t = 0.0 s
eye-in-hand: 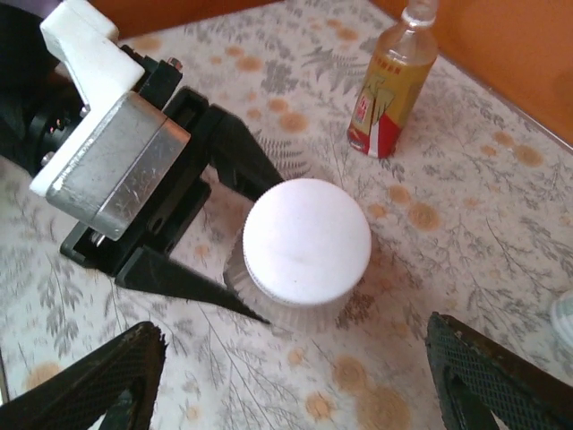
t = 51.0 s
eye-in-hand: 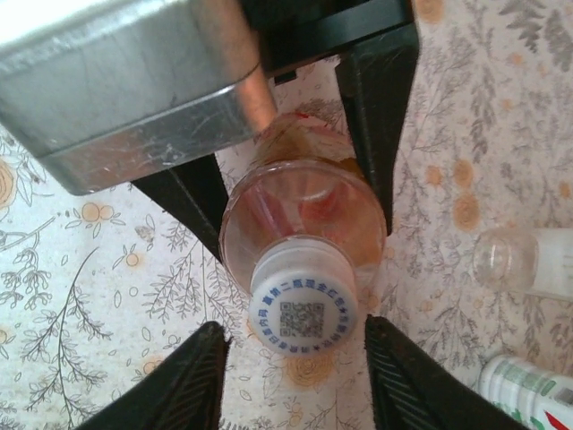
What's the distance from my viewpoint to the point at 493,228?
Estimated at 37.1 cm.
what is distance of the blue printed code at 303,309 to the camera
Approximately 8.9 cm.
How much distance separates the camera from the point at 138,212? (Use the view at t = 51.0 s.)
Maybe 24.6 cm.
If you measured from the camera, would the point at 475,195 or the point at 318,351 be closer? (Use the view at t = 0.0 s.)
Closer: the point at 318,351
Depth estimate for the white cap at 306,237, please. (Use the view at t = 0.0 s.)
10.3 cm from the camera.
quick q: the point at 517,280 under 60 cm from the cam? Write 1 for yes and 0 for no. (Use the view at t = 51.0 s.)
1
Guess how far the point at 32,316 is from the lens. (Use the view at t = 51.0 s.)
Roughly 22.1 cm.
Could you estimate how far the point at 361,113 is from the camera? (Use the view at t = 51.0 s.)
Roughly 11.0 cm from the viewpoint.
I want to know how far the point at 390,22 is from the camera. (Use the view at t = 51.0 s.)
Looks like 9.6 cm.
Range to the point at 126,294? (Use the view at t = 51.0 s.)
Its depth is about 24.2 cm.
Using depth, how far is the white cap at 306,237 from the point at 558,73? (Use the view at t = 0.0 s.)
Roughly 59.8 cm in a straight line.
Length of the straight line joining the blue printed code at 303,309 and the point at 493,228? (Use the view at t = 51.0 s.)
Just about 35.6 cm.
